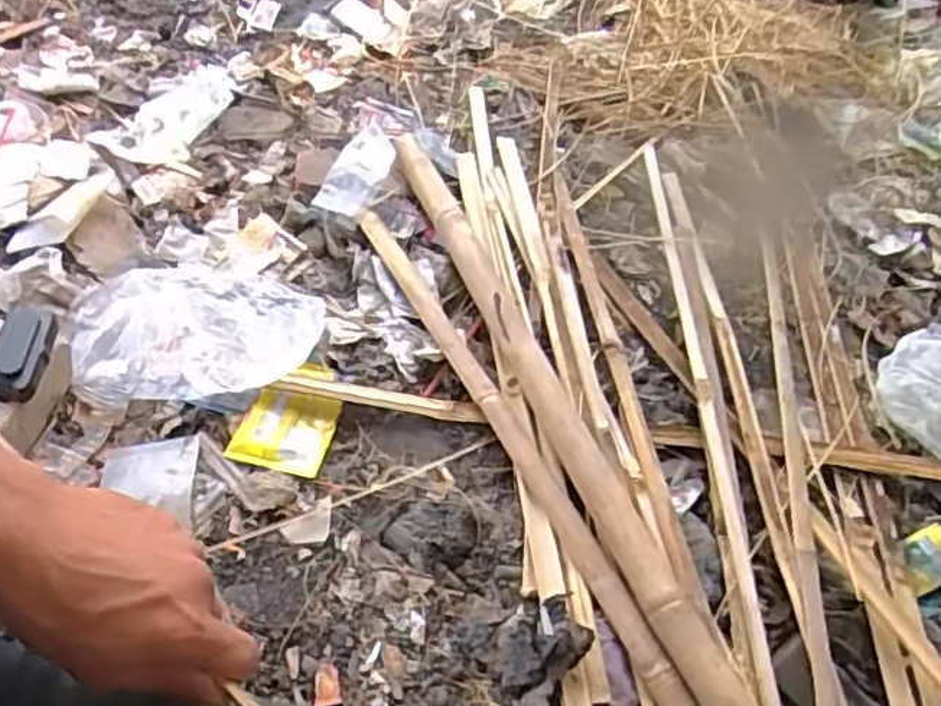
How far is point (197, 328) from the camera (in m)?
0.929
